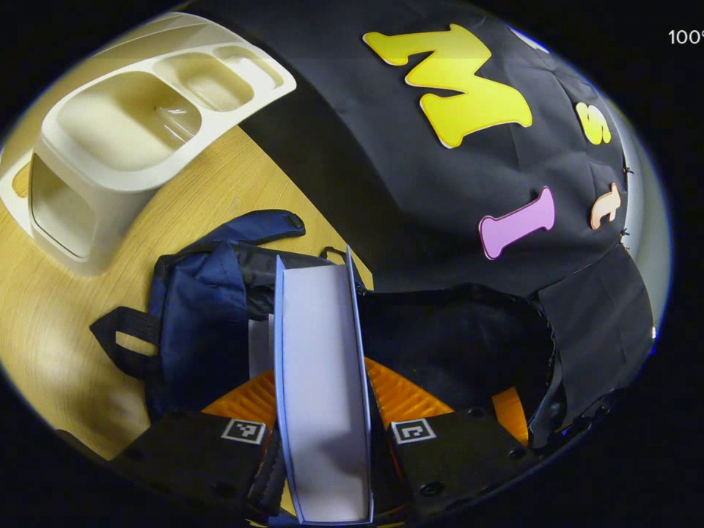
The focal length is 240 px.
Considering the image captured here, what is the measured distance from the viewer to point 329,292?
5.10 inches

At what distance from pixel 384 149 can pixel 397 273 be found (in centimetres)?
41.4

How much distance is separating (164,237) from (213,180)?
0.441ft

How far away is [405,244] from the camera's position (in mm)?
603

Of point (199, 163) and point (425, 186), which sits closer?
point (199, 163)

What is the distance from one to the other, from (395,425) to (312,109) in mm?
473

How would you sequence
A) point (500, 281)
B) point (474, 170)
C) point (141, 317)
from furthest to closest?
point (500, 281), point (474, 170), point (141, 317)

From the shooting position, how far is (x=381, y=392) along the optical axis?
103mm

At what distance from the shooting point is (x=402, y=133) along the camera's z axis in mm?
384

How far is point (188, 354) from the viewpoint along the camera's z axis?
14.0 cm

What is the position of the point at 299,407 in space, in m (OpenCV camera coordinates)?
(-0.024, 0.080, 0.091)

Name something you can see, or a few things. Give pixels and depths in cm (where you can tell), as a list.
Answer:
- cream bookshelf (135,139)
- open navy schoolbag (197,315): 16.2 cm
- book (319,345): 11.3 cm
- wooden table (47,315)

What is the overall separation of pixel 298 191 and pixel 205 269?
0.34m

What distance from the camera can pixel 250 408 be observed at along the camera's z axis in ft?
0.27

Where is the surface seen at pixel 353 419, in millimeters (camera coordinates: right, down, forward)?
(3, 86, 89)

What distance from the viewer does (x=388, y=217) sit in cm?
53.1

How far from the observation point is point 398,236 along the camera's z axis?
1.903 feet

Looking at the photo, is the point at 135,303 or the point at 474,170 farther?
the point at 474,170
